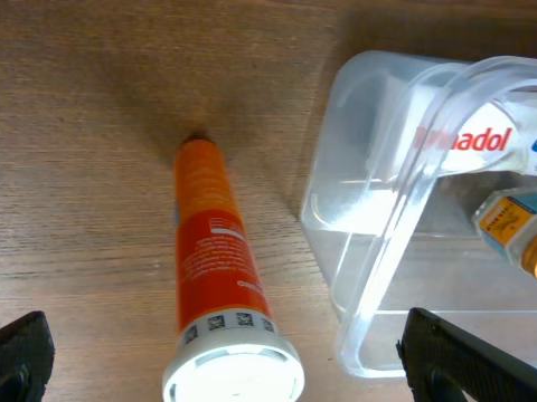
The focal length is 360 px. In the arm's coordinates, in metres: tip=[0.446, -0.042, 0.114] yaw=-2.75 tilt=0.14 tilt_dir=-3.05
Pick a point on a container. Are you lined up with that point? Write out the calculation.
Container: at (404, 233)
Where the gripper would land: (226, 330)
Error right in the image ≈ 0.064 m
Error up in the image ≈ 0.008 m
Image right, in the arm's axes = (cos(yaw), sin(yaw)) = (cos(-2.75), sin(-2.75)) = (-0.924, -0.382)
Image up, in the arm's axes = (-sin(yaw), cos(yaw)) = (0.382, -0.924)
Move = error right · image right + error up · image up = 0.064 · (-0.924, -0.382) + 0.008 · (0.382, -0.924) = (-0.056, -0.032) m
New position = tip + move = (0.446, -0.042) + (-0.056, -0.032) = (0.390, -0.074) m
Length of the move = √((-0.056)² + (-0.032)²) = 0.064 m
Lined up (within 0.02 m)? 0.064 ≥ 0.02, so no
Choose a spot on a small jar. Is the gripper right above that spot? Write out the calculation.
Small jar: at (528, 228)
Where the gripper would land: (226, 330)
Error right in the image ≈ 0.191 m
Error up in the image ≈ -0.039 m (as if seen from straight overhead; perspective puts the point's pixel above the landing spot)
Image right, in the arm's axes = (cos(yaw), sin(yaw)) = (cos(-2.75), sin(-2.75)) = (-0.924, -0.382)
Image up, in the arm's axes = (-sin(yaw), cos(yaw)) = (0.382, -0.924)
Move = error right · image right + error up · image up = 0.191 · (-0.924, -0.382) + (-0.039) · (0.382, -0.924) = (-0.191, -0.037) m
New position = tip + move = (0.446, -0.042) + (-0.191, -0.037) = (0.255, -0.079) m
Length of the move = √((-0.191)² + (-0.037)²) = 0.195 m
Lined up (within 0.02 m)? 0.195 ≥ 0.02, so no
